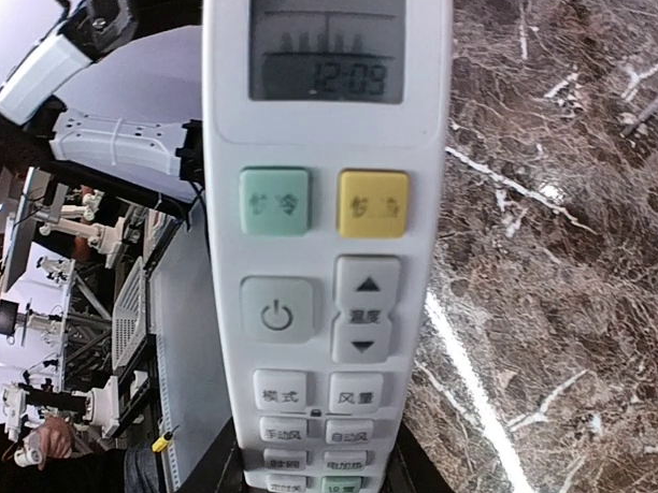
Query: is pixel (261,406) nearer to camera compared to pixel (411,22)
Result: no
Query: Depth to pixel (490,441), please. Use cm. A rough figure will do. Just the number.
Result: 23
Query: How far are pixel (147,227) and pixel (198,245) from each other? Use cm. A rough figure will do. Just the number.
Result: 45
